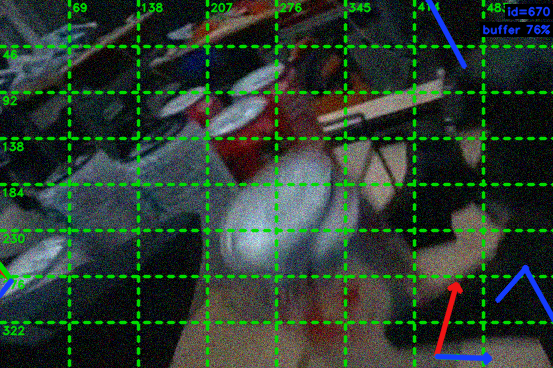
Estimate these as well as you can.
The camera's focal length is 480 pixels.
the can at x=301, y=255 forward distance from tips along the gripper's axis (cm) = 6
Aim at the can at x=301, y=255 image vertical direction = down
